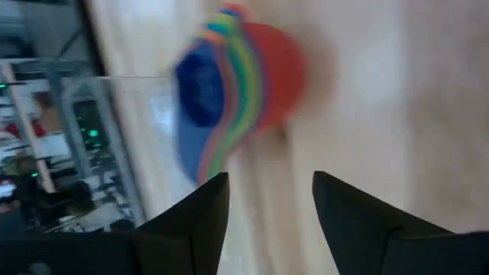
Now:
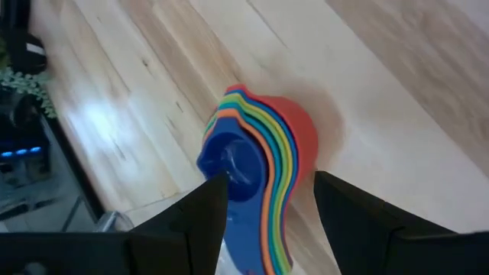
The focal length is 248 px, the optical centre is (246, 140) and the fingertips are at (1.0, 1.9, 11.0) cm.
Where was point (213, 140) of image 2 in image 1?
[191, 57]
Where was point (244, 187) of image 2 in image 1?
[208, 113]
